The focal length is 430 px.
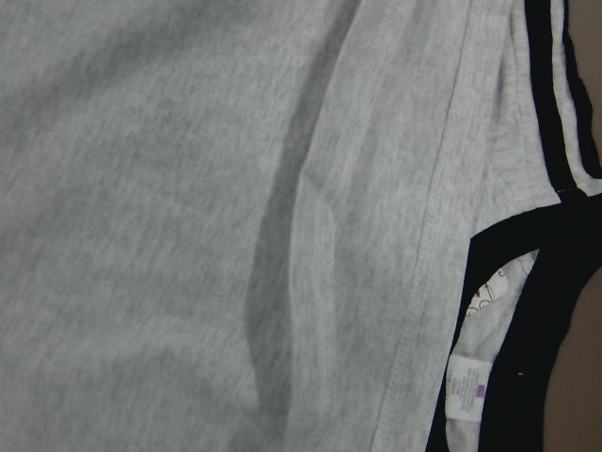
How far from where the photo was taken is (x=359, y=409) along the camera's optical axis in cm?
17.5

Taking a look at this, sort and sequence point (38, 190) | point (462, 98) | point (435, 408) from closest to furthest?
point (38, 190)
point (435, 408)
point (462, 98)

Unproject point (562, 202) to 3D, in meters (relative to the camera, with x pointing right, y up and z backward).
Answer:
(0.122, 0.010, -0.204)

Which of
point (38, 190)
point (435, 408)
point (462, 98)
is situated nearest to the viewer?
point (38, 190)

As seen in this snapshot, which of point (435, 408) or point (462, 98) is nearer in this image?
point (435, 408)

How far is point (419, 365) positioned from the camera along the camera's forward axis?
0.592 ft

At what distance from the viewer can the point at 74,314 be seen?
0.524 ft

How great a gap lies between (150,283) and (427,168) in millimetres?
127

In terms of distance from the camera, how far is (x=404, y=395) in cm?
17.8

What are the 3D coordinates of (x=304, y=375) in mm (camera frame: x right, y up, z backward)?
(1, -60, -173)

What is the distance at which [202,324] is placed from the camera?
6.61 inches

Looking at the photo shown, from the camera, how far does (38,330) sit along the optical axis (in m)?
0.157

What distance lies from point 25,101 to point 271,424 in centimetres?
15.6

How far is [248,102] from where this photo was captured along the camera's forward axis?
7.07 inches

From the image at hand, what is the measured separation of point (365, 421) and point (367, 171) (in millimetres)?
103

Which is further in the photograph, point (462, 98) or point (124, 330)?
point (462, 98)

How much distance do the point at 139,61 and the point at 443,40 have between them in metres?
0.136

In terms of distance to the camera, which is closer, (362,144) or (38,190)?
(38,190)

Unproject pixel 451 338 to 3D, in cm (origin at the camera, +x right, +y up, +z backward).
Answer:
(6.3, -4.8, -18.3)

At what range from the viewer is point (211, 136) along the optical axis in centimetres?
17.4

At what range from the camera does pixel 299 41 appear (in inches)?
7.46

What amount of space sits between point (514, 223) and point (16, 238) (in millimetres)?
206

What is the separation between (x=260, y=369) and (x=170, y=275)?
0.050 meters
